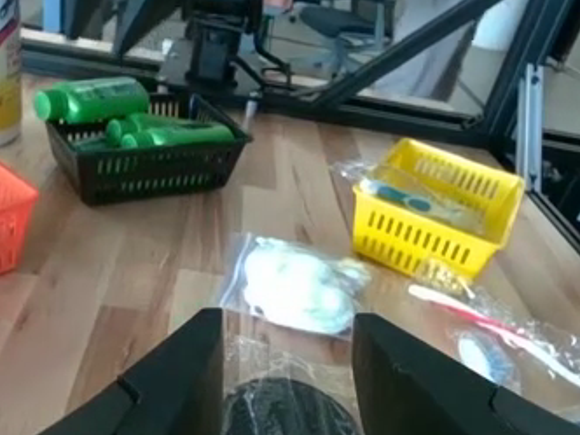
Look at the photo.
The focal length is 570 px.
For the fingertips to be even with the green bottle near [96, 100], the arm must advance 0.367 m.
